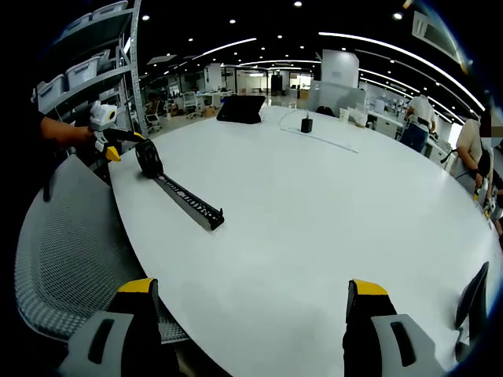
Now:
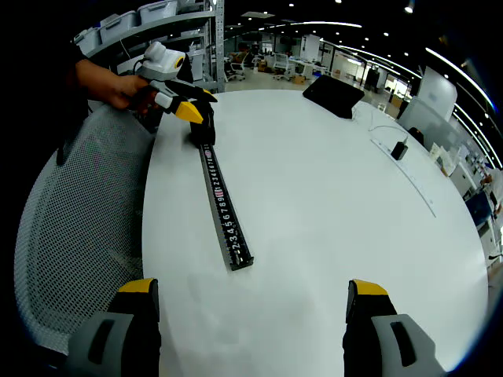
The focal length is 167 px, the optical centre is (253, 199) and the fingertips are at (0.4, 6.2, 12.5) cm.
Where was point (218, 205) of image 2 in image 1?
[185, 200]
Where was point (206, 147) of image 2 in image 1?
[158, 174]
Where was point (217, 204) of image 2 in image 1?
[184, 200]
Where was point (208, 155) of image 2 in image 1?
[162, 178]
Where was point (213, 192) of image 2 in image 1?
[177, 194]
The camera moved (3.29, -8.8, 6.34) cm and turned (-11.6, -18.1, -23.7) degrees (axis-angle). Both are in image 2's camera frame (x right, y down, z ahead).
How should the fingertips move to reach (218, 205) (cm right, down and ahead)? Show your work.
Same point in image 1: (185, 200)
Lens distortion: small
Without the rotation = (185, 200) rotated by (11.6, 18.1, 23.7) degrees = (251, 151)
Shift in y = 151 - 205 = -54 px
Pixels from centre = 151 - 199 = -48 px
Depth = (focal length * move down - pixels from centre * move ahead) / shift = (167 * (-8.8) - (-48) * 6.34) / (-54) = (-1469.6 - (-304.32)) / (-54) = -1165.28 / (-54) = 21.6 cm
Right of the camera = (x - centre x) * depth / focal length = (218 - 253) * 21.6 / 167 = -4.5 cm
Down from the camera = (y - centre y) * depth / focal length = (205 - 199) * 21.6 / 167 = 0.8 cm
Offset = (right, down, depth) - fingertips = (-4.5, 0.8, 21.6) - (0.4, 6.2, 12.5) = (-4.9, -5.4, 9.1) cm
Between the fingers? no
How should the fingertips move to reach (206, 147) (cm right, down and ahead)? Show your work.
Same point in image 1: (158, 174)
Lens distortion: too large to triangulate
Depth by eye ~ 29.1 cm
Right of the camera ~ -8.7 cm
Down from the camera ~ -9.7 cm
Offset = (right, down, depth) - fingertips = (-8.7, -9.7, 29.1) - (0.4, 6.2, 12.5) = (-9.1, -15.9, 16.6) cm
Between the fingers? no
